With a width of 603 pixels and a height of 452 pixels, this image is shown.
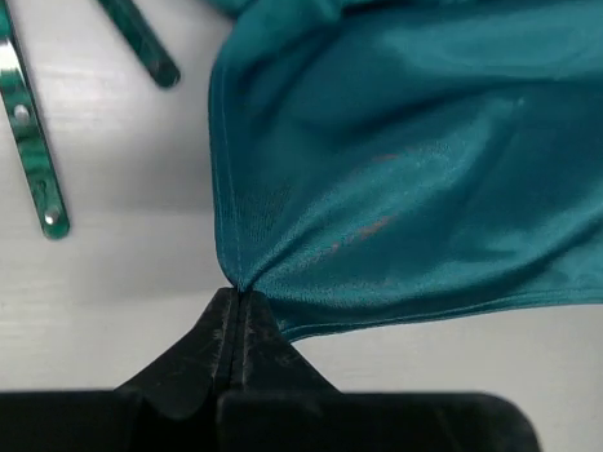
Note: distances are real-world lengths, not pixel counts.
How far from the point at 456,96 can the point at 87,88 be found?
0.171 metres

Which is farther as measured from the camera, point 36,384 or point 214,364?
point 36,384

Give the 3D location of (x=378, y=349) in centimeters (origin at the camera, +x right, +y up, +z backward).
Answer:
(4.4, -7.2, -29.4)

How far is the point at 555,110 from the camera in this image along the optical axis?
0.264 metres

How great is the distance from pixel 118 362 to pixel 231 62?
0.513ft

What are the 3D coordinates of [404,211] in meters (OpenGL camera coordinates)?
(0.047, 0.007, -0.236)

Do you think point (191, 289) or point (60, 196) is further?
point (191, 289)

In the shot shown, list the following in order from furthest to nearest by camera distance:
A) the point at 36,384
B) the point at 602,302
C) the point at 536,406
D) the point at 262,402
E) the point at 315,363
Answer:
the point at 536,406 → the point at 602,302 → the point at 315,363 → the point at 36,384 → the point at 262,402

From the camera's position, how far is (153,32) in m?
0.225

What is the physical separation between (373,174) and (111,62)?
0.129 meters

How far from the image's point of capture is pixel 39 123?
21.6 centimetres

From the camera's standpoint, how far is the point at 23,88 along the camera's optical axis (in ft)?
0.683

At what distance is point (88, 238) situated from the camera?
0.771 ft

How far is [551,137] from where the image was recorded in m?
0.264

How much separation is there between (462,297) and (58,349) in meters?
0.206

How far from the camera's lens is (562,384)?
34.4 centimetres

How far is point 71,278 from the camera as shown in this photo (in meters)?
0.236

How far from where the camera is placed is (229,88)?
0.218m

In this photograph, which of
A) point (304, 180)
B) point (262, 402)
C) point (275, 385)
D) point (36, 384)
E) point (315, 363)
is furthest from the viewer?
point (315, 363)

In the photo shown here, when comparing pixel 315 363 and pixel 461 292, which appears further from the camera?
pixel 315 363

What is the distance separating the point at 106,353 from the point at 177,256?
0.061 metres

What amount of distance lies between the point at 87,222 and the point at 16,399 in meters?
0.218

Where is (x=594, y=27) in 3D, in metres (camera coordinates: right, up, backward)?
(0.140, 0.095, -0.254)
